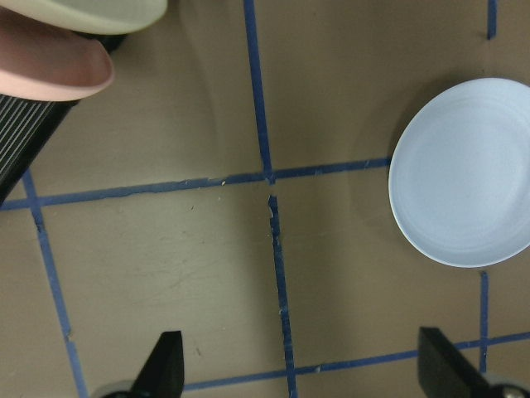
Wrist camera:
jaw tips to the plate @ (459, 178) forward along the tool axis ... 0.27 m.
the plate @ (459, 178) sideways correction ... 0.20 m right.
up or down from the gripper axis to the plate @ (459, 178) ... Up.
